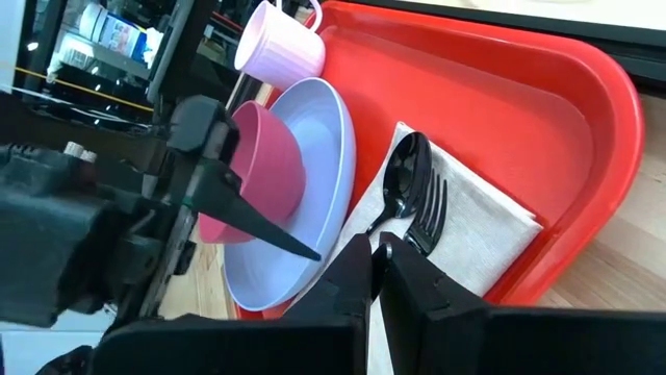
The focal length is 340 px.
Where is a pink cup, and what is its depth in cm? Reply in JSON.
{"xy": [281, 53], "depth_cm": 38.8}
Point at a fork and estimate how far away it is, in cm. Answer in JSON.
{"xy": [421, 238], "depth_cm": 22.3}
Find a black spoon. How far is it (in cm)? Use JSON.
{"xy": [410, 160], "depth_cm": 22.4}
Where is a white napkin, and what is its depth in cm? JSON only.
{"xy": [491, 227], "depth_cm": 18.6}
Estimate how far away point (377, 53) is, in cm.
34.7
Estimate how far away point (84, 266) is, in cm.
14.3
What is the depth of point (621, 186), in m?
0.14
